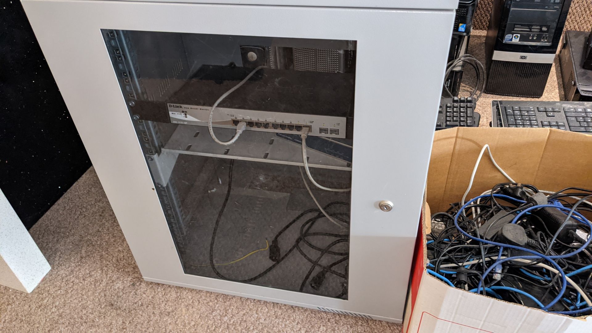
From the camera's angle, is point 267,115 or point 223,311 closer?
point 267,115

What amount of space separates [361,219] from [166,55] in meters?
0.39

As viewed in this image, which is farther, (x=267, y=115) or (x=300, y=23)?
(x=267, y=115)

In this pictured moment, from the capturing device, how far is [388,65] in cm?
53

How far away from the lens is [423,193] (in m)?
0.67

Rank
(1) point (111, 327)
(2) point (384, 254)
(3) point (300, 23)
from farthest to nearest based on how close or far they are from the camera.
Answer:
(1) point (111, 327) → (2) point (384, 254) → (3) point (300, 23)

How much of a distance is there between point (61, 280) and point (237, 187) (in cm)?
52

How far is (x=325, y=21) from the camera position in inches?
20.2

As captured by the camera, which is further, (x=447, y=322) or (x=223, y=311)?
(x=223, y=311)

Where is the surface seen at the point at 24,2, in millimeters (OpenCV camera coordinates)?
(-356, -214, 578)

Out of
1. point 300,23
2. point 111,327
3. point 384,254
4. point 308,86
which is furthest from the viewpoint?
point 111,327

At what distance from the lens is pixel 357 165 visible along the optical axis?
2.09 feet

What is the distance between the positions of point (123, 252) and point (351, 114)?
2.37 feet

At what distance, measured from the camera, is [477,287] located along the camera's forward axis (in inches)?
26.9

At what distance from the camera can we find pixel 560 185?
84 centimetres

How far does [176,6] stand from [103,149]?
31 centimetres

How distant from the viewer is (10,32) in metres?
0.95

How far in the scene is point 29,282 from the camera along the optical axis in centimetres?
98

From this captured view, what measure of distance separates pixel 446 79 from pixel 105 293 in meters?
0.94

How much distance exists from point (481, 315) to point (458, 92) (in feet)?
2.19

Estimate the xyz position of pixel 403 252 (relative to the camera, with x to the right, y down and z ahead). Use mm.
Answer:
(180, 144, 743)

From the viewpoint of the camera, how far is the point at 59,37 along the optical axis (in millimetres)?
604

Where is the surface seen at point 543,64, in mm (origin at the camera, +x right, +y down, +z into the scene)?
(578, -238, 1033)
